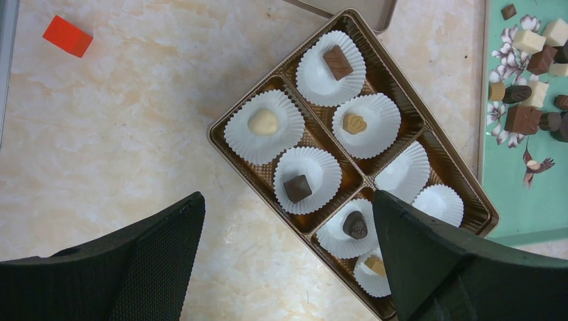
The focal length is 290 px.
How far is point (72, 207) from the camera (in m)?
0.314
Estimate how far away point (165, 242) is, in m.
0.101
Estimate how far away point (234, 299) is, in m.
0.364
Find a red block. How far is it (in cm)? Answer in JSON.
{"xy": [67, 37], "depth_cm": 27.2}
